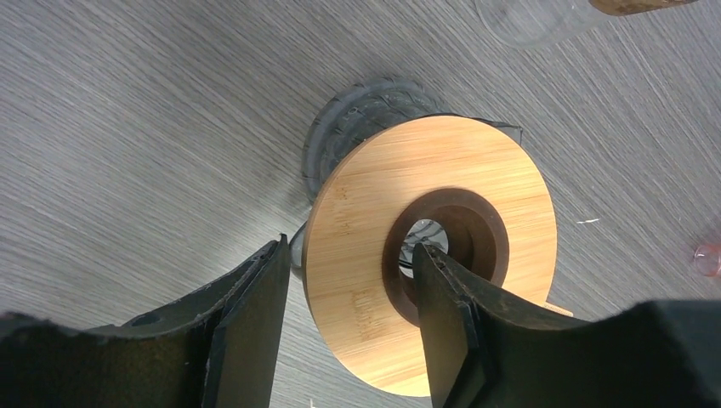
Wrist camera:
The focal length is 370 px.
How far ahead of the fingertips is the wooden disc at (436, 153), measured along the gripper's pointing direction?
The gripper's remaining advance to be level with the wooden disc at (436, 153) is 2.6 centimeters.
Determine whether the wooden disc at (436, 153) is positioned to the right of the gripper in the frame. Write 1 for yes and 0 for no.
1
